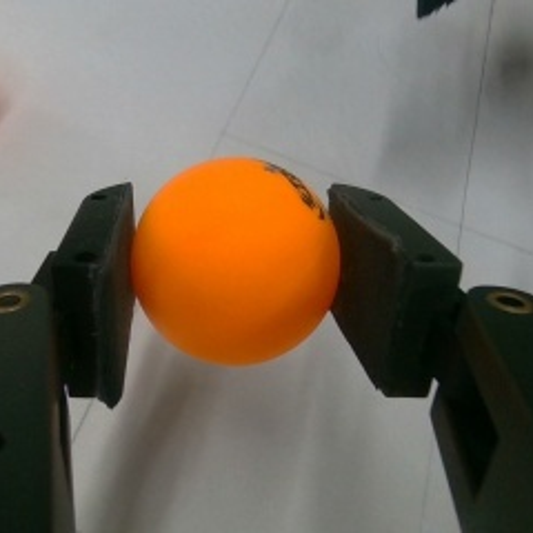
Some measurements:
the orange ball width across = 3 cm
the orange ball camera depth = 7 cm
